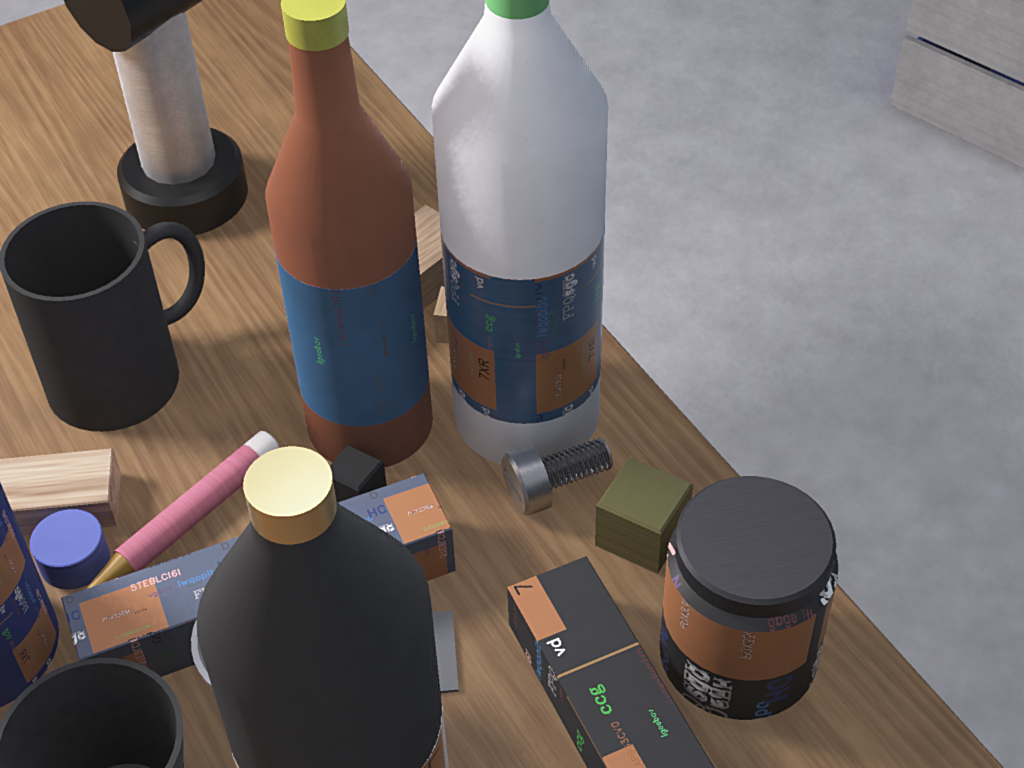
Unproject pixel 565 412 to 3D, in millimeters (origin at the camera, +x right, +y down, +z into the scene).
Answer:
(31, 16, 915)

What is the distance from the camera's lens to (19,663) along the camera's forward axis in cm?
82.5

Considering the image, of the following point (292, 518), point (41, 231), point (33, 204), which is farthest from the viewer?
point (33, 204)

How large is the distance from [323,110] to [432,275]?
0.257m

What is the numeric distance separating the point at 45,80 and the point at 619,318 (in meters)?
1.048

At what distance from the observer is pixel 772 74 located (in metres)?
2.450

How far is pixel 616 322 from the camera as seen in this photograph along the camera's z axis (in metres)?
2.109

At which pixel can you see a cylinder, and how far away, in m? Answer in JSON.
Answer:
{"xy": [69, 549], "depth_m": 0.881}

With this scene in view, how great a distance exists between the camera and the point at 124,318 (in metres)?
0.912

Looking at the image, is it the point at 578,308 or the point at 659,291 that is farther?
the point at 659,291

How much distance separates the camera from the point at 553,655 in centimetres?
81.3

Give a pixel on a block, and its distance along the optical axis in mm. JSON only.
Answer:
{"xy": [641, 514], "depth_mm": 868}

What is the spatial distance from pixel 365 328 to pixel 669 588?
213mm

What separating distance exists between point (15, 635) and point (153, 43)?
1.238ft

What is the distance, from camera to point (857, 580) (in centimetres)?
183.0

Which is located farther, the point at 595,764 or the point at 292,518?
the point at 595,764

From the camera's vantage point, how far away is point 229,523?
0.920m

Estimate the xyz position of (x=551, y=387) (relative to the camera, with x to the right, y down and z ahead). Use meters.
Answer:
(0.022, 0.002, 0.893)

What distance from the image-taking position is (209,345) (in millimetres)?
1013
